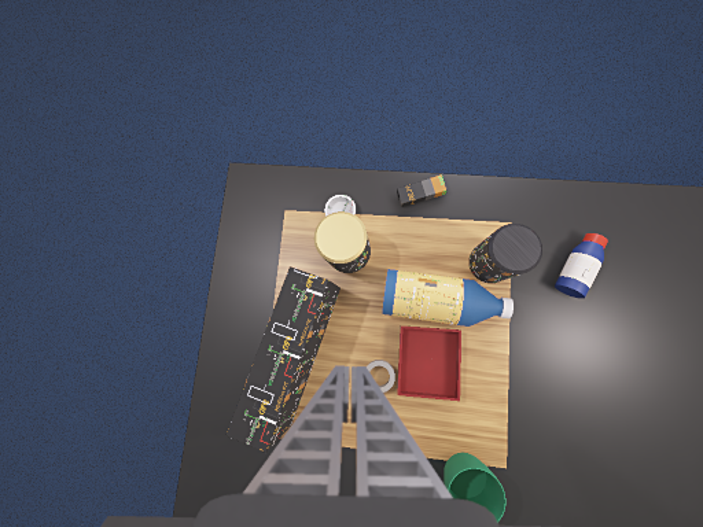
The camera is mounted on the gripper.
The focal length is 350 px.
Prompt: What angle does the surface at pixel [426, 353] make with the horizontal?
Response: 0°

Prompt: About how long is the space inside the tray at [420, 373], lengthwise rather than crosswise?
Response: 3.8 inches

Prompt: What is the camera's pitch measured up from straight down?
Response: 11°

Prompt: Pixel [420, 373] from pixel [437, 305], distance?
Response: 4.8 inches

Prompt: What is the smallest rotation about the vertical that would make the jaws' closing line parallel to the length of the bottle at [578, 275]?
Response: 61°

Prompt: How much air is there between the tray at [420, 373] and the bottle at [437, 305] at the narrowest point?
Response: 0.3 inches

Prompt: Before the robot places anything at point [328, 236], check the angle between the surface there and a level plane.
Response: 0°

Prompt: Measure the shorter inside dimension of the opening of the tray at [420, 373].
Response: 3.3 inches

